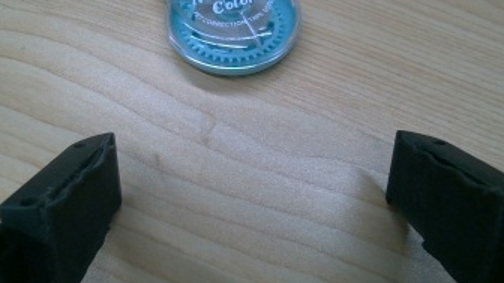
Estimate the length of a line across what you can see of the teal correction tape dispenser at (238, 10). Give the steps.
Physical size ≈ 5.2 cm
Opposite edges: (168, 10), (299, 10)
Size in pixels = 299 - 168 = 131 px
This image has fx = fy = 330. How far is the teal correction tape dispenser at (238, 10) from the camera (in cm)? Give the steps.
Distance = focal length × physical size / size in pixels = 330 × 5.2 / 131 = 13.1 cm
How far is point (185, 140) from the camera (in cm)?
11.0
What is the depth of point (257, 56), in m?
0.12
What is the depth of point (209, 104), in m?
0.12
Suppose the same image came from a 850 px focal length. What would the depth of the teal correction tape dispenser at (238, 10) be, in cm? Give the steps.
Distance = focal length × physical size / size in pixels = 850 × 5.2 / 131 = 33.7 cm
